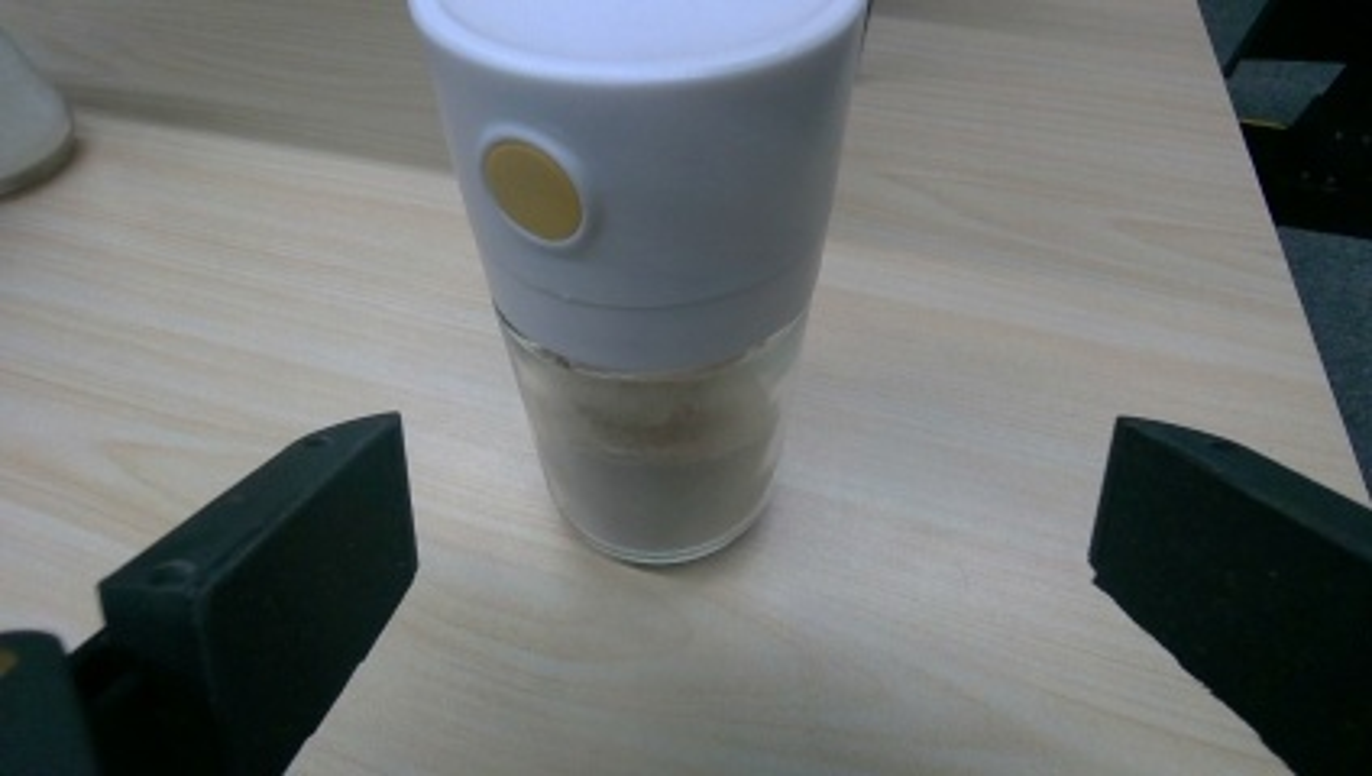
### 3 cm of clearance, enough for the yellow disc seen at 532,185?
yes

